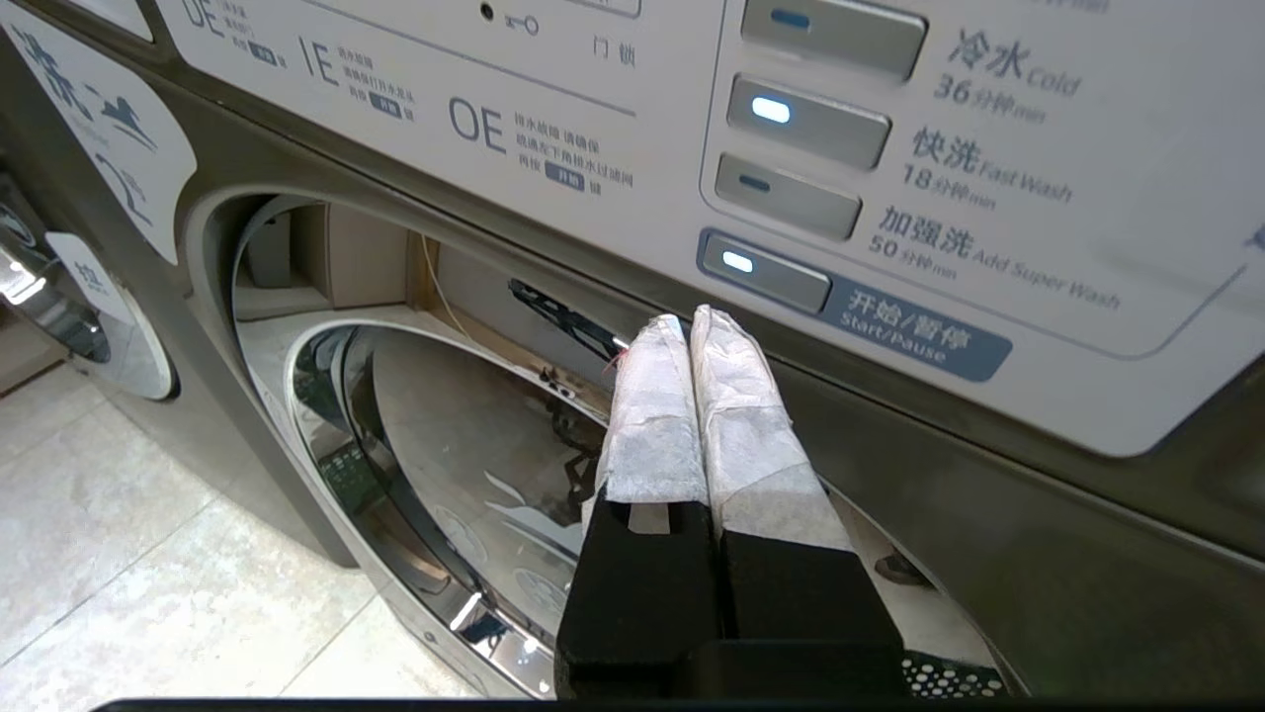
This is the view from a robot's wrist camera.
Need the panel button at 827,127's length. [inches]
1.1 inches.
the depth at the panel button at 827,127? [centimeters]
11.2 centimeters.
